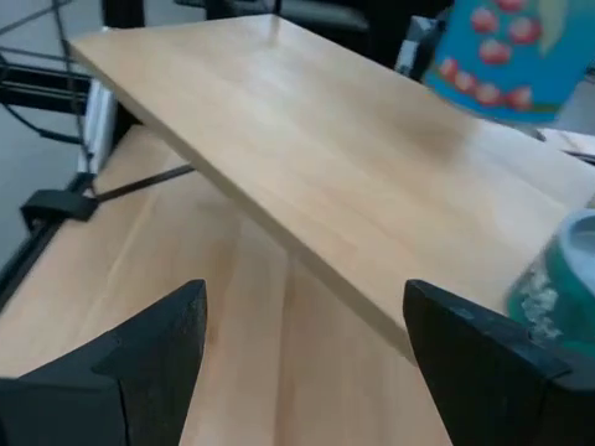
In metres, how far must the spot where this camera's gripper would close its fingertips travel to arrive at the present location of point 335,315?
0.21

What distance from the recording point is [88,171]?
0.39 m

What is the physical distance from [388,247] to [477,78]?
0.09 meters

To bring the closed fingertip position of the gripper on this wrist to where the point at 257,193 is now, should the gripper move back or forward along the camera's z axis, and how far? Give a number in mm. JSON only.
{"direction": "forward", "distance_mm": 66}

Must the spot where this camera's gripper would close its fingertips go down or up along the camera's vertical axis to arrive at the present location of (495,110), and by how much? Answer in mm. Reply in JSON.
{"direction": "up", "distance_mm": 70}

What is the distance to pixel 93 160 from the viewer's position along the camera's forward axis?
15.34 inches

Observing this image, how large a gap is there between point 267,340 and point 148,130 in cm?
30.1

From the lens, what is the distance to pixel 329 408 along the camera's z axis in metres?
0.26

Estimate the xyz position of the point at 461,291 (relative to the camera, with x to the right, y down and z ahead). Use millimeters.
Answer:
(61, 26, 153)

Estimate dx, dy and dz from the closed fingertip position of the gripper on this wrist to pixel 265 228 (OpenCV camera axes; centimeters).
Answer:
(-1.7, -1.7, 6.3)

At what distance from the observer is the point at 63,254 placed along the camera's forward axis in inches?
12.24

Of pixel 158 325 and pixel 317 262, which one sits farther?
pixel 317 262

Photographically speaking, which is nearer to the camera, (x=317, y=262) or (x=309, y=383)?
(x=317, y=262)

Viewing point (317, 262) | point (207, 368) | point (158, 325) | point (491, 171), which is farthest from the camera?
point (207, 368)

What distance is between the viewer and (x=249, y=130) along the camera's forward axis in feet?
0.70

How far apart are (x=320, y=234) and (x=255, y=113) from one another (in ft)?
0.33

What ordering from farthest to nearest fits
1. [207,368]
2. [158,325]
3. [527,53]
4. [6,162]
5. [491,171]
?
[6,162]
[207,368]
[491,171]
[527,53]
[158,325]

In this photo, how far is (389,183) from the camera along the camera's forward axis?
0.652 ft

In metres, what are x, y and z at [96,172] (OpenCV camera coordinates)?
(-0.201, -0.050, 0.389)

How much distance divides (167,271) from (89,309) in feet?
0.21

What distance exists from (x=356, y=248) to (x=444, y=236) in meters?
0.04

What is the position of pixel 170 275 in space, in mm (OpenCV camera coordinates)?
(-101, 42, 314)

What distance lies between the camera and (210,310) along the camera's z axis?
297 mm

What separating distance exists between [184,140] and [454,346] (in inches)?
6.23

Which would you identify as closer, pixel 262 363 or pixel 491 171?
pixel 491 171

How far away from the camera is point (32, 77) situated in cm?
48.2

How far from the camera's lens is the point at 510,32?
0.17 m
